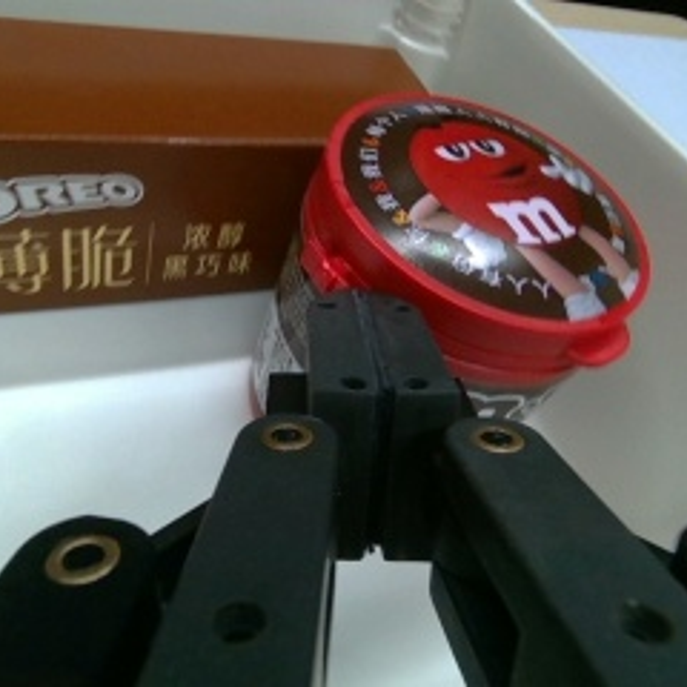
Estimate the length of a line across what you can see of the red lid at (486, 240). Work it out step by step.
Physical size ≈ 6.0 cm
Edge pixels: (323, 159), (630, 312)
Apparent size = √((630 - 323)² + (312 - 159)²) = 343 px
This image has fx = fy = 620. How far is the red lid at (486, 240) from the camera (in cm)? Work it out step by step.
Depth = focal length · physical size / apparent size = 620 · 6.0 / 343 = 10.8 cm
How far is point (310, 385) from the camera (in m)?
0.08
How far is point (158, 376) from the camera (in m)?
0.16
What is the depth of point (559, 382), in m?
0.11
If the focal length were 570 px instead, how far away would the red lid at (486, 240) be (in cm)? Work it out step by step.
Depth = focal length · physical size / apparent size = 570 · 6.0 / 343 = 10.0 cm
